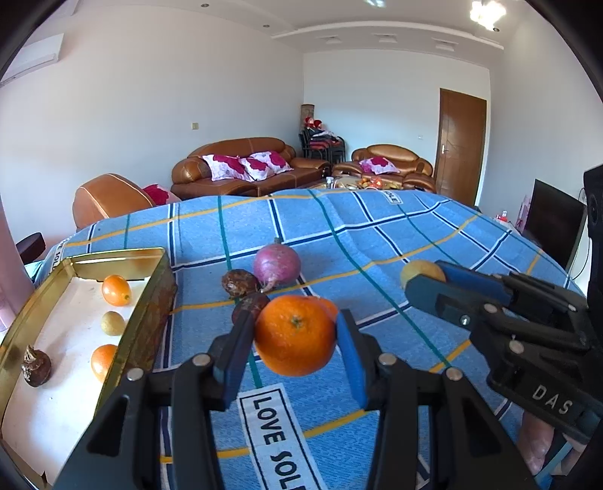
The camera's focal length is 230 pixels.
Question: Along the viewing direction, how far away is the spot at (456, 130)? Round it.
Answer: 109 inches.

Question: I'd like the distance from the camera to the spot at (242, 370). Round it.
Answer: 3 inches.

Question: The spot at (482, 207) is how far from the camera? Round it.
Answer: 119 inches.

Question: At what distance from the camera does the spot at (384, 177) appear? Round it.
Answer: 110 inches.

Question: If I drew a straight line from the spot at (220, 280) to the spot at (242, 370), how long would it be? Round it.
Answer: 8 inches.

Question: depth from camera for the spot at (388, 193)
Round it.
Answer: 16 inches.

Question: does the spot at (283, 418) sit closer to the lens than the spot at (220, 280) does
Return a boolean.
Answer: True

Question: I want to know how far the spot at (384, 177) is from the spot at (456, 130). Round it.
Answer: 74 inches.

